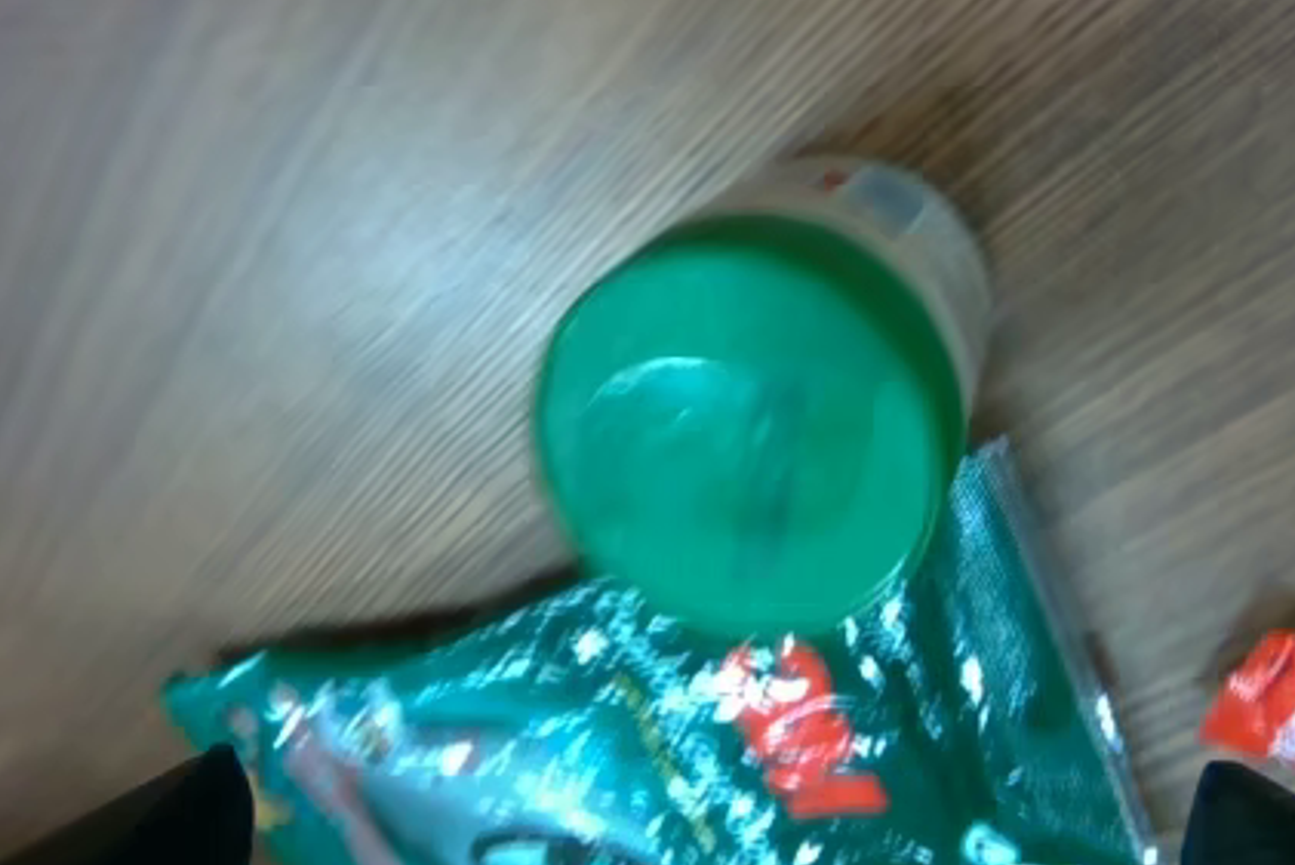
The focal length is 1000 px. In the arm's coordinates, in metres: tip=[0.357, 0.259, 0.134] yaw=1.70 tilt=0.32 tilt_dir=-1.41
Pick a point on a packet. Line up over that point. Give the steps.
Packet: at (579, 780)
Spot straight below the gripper: (848, 510)
Offset right in the picture ≈ -0.085 m
Offset up in the picture ≈ -0.142 m
Picture right, in the arm's axes = (cos(yaw), sin(yaw)) = (cos(1.70), sin(1.70)) = (-0.129, 0.992)
Picture up, in the arm's axes = (-sin(yaw), cos(yaw)) = (-0.992, -0.129)
Move = offset right · picture right + offset up · picture up = -0.085 · (-0.129, 0.992) + (-0.142) · (-0.992, -0.129) = (0.152, -0.066) m
Goal = tip + move = (0.357, 0.259) + (0.152, -0.066) = (0.509, 0.193) m
Length of the move = √(0.152² + (-0.066)²) = 0.166 m
Lined up before moving (within 0.02 m)? 0.166 ≥ 0.02, so no
